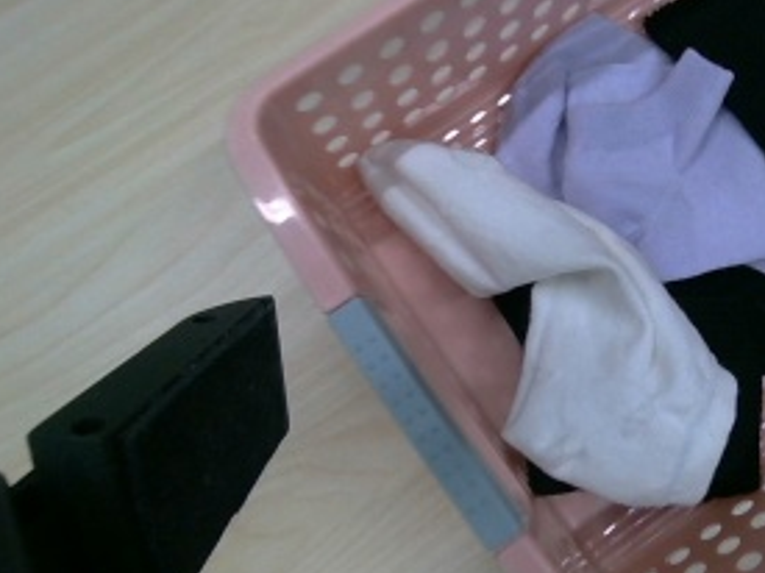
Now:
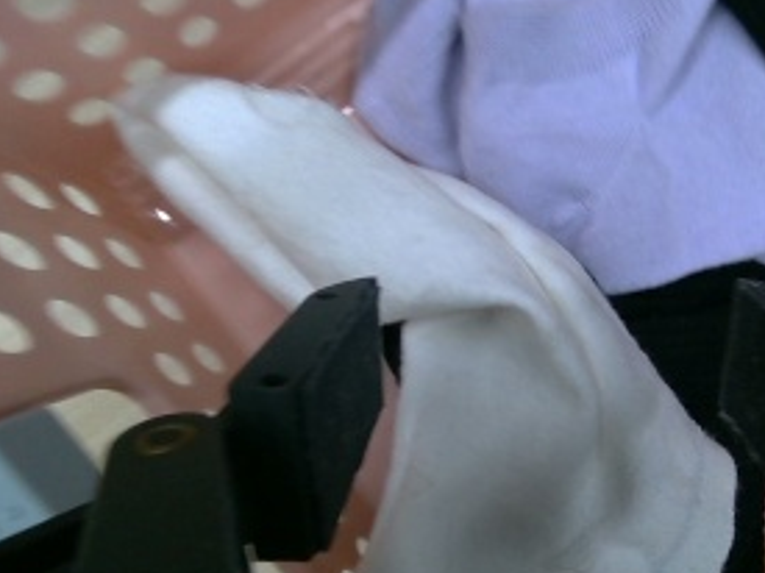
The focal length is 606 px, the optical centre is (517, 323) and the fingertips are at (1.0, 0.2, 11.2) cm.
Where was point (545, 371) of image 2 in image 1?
[621, 309]
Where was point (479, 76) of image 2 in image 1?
[577, 145]
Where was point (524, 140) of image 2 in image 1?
[604, 184]
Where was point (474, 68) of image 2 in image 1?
[573, 141]
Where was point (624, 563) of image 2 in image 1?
[670, 423]
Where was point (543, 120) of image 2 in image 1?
[616, 173]
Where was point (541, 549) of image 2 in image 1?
[619, 411]
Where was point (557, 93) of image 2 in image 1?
[624, 157]
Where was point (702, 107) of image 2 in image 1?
[714, 168]
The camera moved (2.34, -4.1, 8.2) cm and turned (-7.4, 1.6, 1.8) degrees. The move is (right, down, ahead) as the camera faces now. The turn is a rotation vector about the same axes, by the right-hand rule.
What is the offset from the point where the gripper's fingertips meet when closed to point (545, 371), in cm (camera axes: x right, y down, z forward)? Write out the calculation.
In image 1: (621, 309)
Lens distortion: small
Corrected for the turn = (621, 309) rotated by (7.4, -1.6, -1.8) degrees = (603, 227)
Shift in y = 227 - 371 = -144 px
Pixels from centre = 227 - 323 = -96 px
Depth = (focal length · move down - pixels from centre · move ahead) / shift = (606 · (-4.1) - (-96) · 8.2) / (-144) = (-2484.6 - (-787.2)) / (-144) = -1697.4 / (-144) = 11.8 cm
Right of the camera = (x - centre x) · depth / focal length = (545 - 517) · 11.8 / 606 = 0.5 cm
Down from the camera = (y - centre y) · depth / focal length = (371 - 323) · 11.8 / 606 = 0.9 cm
Offset = (right, down, depth) - fingertips = (0.5, 0.9, 11.8) - (1.0, 0.2, 11.2) = (-0.5, 0.7, 0.6) cm
If I closed now, would that point be between the fingertips? yes
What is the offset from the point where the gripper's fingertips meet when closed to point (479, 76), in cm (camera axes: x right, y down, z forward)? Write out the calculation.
In image 1: (577, 145)
Lens distortion: small
Corrected for the turn = (577, 145) rotated by (7.4, -1.6, -1.8) degrees = (555, 55)
Shift in x = 555 - 479 = 76 px
Pixels from centre = 555 - 517 = 38 px
Depth = (focal length · move right - pixels from centre · move ahead) / shift = (606 · 2.34 - 38 · 8.2) / 76 = (1418.04 - 311.6) / 76 = 1106.44 / 76 = 14.6 cm
Right of the camera = (x - centre x) · depth / focal length = (479 - 517) · 14.6 / 606 = -0.9 cm
Down from the camera = (y - centre y) · depth / focal length = (76 - 323) · 14.6 / 606 = -6.0 cm
Offset = (right, down, depth) - fingertips = (-0.9, -6.0, 14.6) - (1.0, 0.2, 11.2) = (-1.9, -6.2, 3.4) cm
If I closed now, would that point be between the fingertips? no
